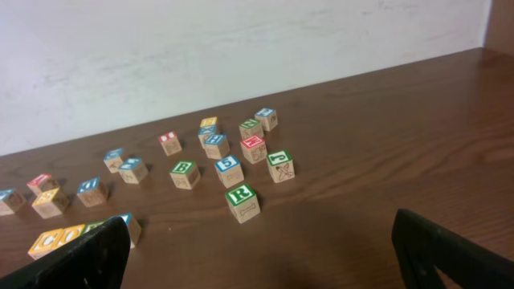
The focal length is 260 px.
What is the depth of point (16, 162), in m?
0.599
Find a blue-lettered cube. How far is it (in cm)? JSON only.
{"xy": [91, 192], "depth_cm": 38.9}
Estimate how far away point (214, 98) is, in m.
0.616
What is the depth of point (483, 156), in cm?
32.3
